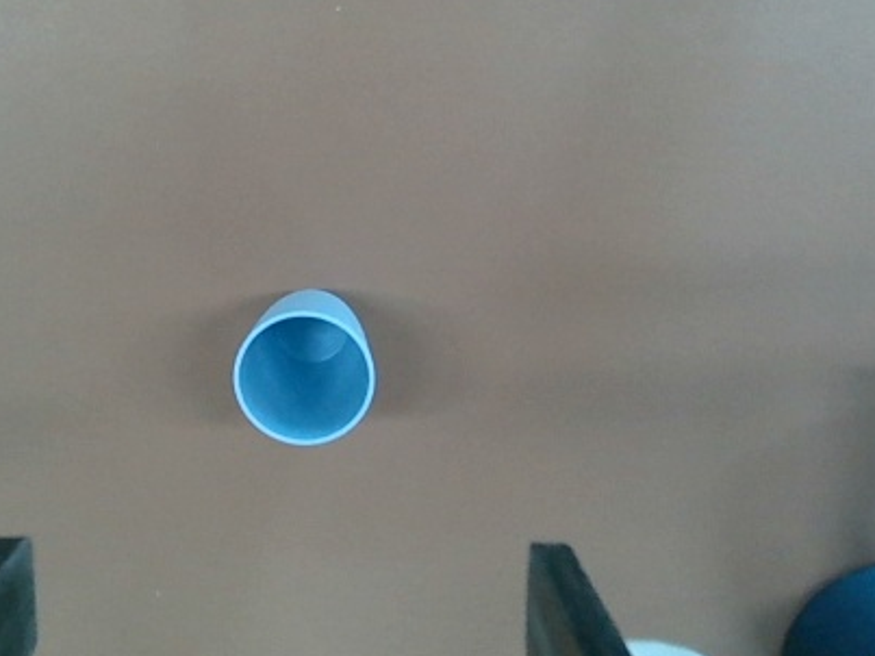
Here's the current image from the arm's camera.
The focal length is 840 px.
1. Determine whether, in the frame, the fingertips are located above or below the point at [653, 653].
In the frame, the fingertips are above the point at [653, 653].
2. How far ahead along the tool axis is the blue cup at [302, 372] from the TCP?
Around 0.389 m to go.
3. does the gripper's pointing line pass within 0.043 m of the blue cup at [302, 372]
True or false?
False.
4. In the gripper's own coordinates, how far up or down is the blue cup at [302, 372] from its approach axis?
Move the gripper 0.062 m down.
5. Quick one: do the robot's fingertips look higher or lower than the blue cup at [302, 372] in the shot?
The robot's fingertips are lower in the shot.
